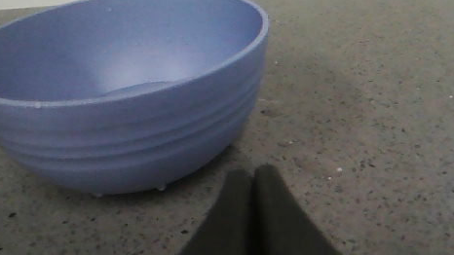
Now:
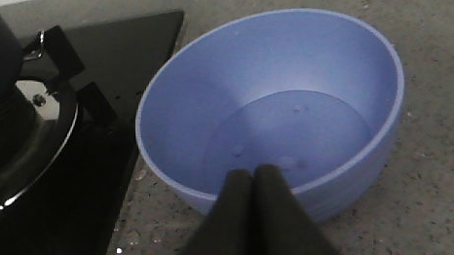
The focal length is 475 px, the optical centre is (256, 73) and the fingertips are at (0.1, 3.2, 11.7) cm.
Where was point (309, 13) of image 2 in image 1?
out of view
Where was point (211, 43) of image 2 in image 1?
[78, 15]
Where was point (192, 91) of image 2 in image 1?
[44, 60]
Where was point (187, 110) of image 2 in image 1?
[34, 79]
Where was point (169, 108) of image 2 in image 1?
[11, 68]
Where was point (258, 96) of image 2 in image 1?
[125, 85]
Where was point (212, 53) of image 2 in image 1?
[78, 28]
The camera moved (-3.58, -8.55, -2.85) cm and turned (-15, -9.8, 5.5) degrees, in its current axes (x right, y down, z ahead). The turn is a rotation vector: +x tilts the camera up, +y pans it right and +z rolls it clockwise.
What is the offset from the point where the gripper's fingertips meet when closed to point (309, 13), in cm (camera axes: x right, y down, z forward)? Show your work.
Same point in image 1: out of view, so can't triangulate
Estimated depth ≈ 30.7 cm
Right of the camera = (x - centre x) · depth / focal length = (309 - 256) · 30.7 / 475 = 3.4 cm
Down from the camera = (y - centre y) · depth / focal length = (13 - 73) · 30.7 / 475 = -3.9 cm
From the fingertips = (right, down, depth) - fingertips = (3.4, -3.9, 30.7) - (0.1, 3.2, 11.7) = (3.3, -7.1, 19.0) cm
Between the fingers? no
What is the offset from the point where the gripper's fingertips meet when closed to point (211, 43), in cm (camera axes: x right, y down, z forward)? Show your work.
Same point in image 1: (78, 15)
Lens distortion: small
With the camera's turn undone = (78, 15) rotated by (15, 9.8, -5.5) degrees = (147, -98)
Shift in y = -98 - 43 = -141 px
Pixels from centre = -98 - 73 = -171 px
Depth = (focal length · move down - pixels from centre · move ahead) / shift = (475 · (-8.55) - (-171) · (-2.85)) / (-141) = (-4061.25 - 487.35) / (-141) = -4548.6 / (-141) = 32.3 cm
Right of the camera = (x - centre x) · depth / focal length = (211 - 256) · 32.3 / 475 = -3.1 cm
Down from the camera = (y - centre y) · depth / focal length = (43 - 73) · 32.3 / 475 = -2.0 cm
From the fingertips = (right, down, depth) - fingertips = (-3.1, -2.0, 32.3) - (0.1, 3.2, 11.7) = (-3.2, -5.2, 20.6) cm
Between the fingers? no
